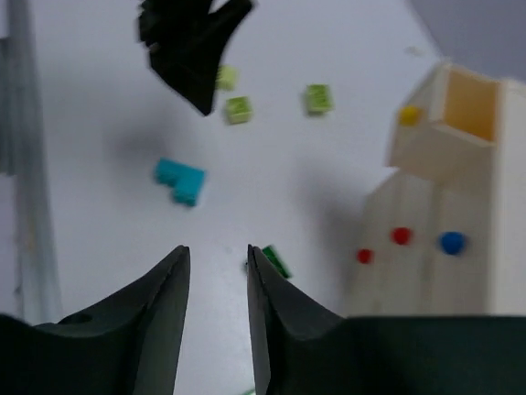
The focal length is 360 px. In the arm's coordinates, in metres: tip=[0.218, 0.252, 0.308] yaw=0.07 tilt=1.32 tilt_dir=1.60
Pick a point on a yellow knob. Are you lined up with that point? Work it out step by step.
Yellow knob: pixel (409, 117)
Going straight down, the gripper lands at: (192, 335)
Error right in the image: about 0.182 m
Error up in the image: about 0.173 m
Image right, in the arm's axes = (cos(yaw), sin(yaw)) = (cos(0.07), sin(0.07)) = (0.998, 0.070)
Image up, in the arm's axes = (-sin(yaw), cos(yaw)) = (-0.070, 0.998)
Move = error right * image right + error up * image up = 0.182 * (0.998, 0.070) + 0.173 * (-0.070, 0.998) = (0.170, 0.185) m
Target = tip + move = (0.218, 0.252) + (0.170, 0.185) = (0.388, 0.437) m
Length of the move = sqrt(0.170^2 + 0.185^2) = 0.251 m
Lined up (within 0.02 m)? 0.251 >= 0.02, so no
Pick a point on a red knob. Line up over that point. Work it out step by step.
Red knob: pixel (401, 235)
Going straight down, the gripper lands at: (192, 335)
Error right in the image: about 0.212 m
Error up in the image: about 0.094 m
Image right, in the arm's axes = (cos(yaw), sin(yaw)) = (cos(0.07), sin(0.07)) = (0.998, 0.070)
Image up, in the arm's axes = (-sin(yaw), cos(yaw)) = (-0.070, 0.998)
Move = error right * image right + error up * image up = 0.212 * (0.998, 0.070) + 0.094 * (-0.070, 0.998) = (0.205, 0.109) m
Target = tip + move = (0.218, 0.252) + (0.205, 0.109) = (0.423, 0.361) m
Length of the move = sqrt(0.205^2 + 0.109^2) = 0.232 m
Lined up to begin with (within 0.02 m)? 0.232 >= 0.02, so no
